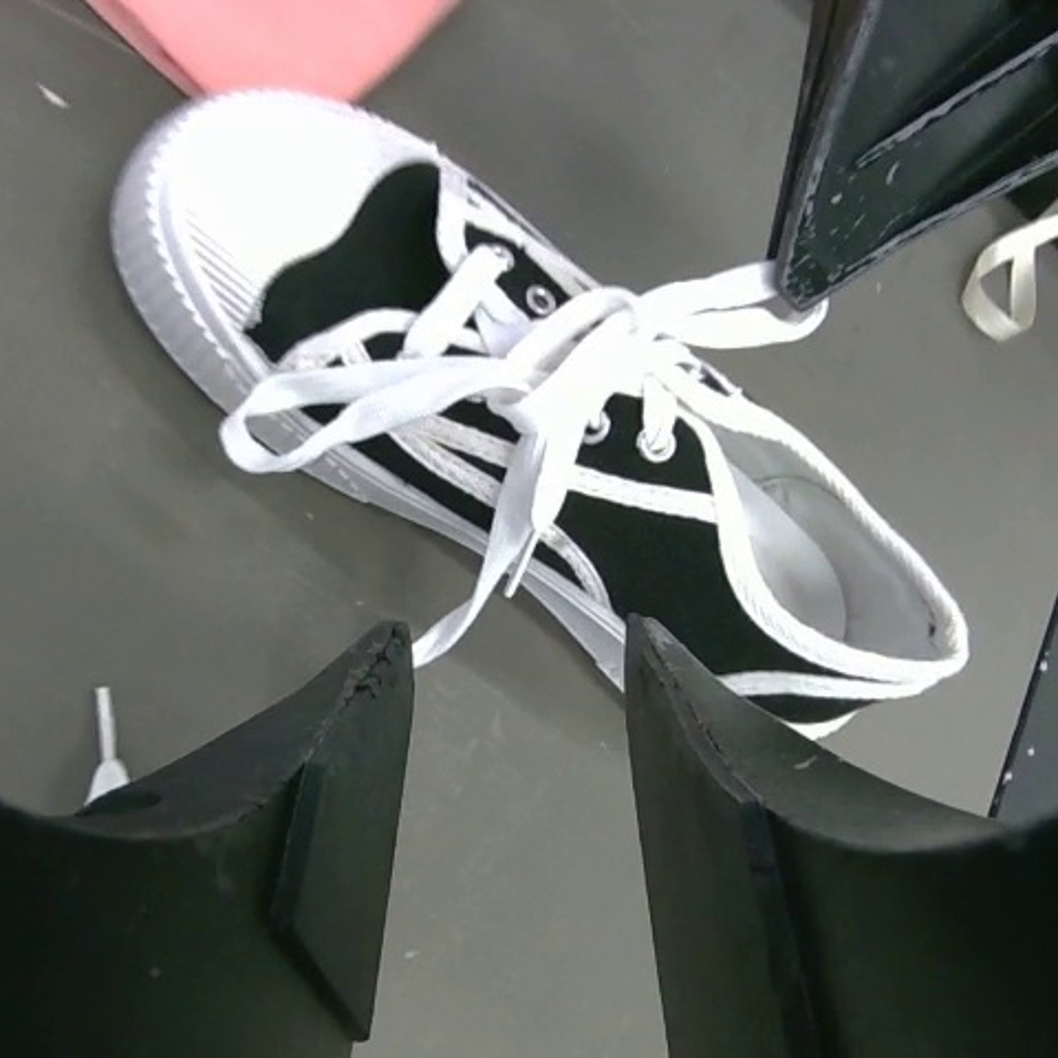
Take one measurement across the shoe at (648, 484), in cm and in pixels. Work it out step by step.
Actual size ≈ 22.1 cm
Edge pixels: (125, 287), (950, 598)
Size in pixels = √((950 − 125)² + (598 − 287)²) = 882 px
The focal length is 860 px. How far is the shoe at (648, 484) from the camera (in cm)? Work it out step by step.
Distance from the camera = focal length × actual size / size in pixels = 860 × 22.1 / 882 = 21.5 cm
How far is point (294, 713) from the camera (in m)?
0.10
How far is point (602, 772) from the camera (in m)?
0.27
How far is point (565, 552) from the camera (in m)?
0.21
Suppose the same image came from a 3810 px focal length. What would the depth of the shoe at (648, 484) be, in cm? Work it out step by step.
Distance from the camera = focal length × actual size / size in pixels = 3810 × 22.1 / 882 = 95.5 cm
